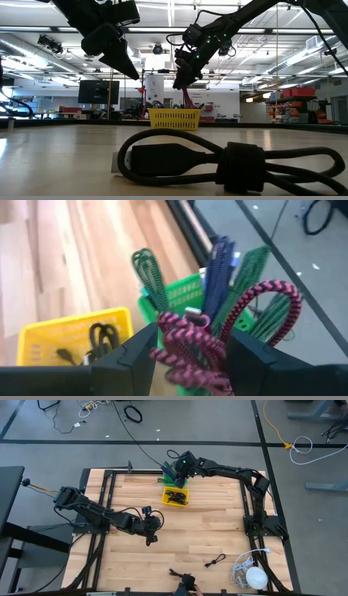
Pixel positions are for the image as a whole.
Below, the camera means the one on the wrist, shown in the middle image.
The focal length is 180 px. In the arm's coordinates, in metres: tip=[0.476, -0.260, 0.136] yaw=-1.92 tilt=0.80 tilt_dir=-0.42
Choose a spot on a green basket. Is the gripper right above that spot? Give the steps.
Green basket: pixel (179, 295)
Spot straight below the gripper: (173, 358)
Error right in the picture ≈ 0.006 m
Error up in the picture ≈ 0.075 m
Picture right, in the arm's axes = (cos(yaw), sin(yaw)) = (cos(-1.92), sin(-1.92)) = (-0.342, -0.940)
Picture up, in the arm's axes = (-sin(yaw), cos(yaw)) = (0.940, -0.342)
Move = error right × picture right + error up × picture up = 0.006 × (-0.342, -0.940) + 0.075 × (0.940, -0.342) = (0.068, -0.031) m
Target = tip + move = (0.476, -0.260) + (0.068, -0.031) = (0.544, -0.291) m
Distance to move = √(0.068² + (-0.031)²) = 0.075 m
Lined up (within 0.02 m)? 0.075 ≥ 0.02, so no
